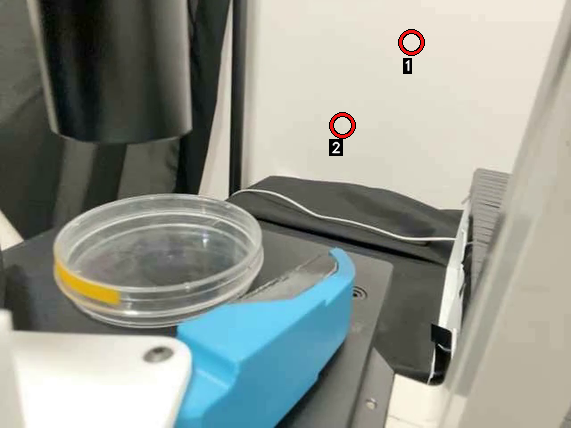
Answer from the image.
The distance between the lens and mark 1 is 74 cm.
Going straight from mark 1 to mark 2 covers 20 cm.
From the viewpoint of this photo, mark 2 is 84 cm away.
